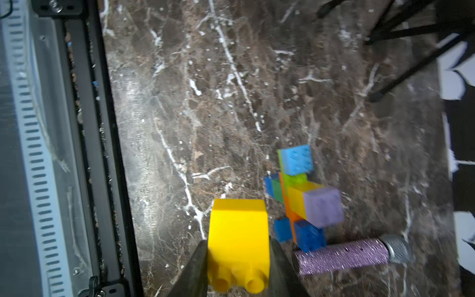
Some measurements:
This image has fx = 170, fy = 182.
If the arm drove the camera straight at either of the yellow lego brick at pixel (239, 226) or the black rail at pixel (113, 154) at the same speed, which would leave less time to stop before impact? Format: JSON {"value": "the yellow lego brick"}
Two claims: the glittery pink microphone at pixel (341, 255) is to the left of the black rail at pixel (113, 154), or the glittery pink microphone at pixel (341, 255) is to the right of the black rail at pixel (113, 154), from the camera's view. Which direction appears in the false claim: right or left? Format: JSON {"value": "left"}
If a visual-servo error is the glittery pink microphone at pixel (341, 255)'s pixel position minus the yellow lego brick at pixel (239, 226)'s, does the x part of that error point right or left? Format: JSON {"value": "right"}
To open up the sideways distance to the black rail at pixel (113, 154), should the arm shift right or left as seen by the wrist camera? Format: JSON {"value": "right"}
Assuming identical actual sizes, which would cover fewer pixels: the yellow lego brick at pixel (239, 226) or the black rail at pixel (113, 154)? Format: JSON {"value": "the black rail"}
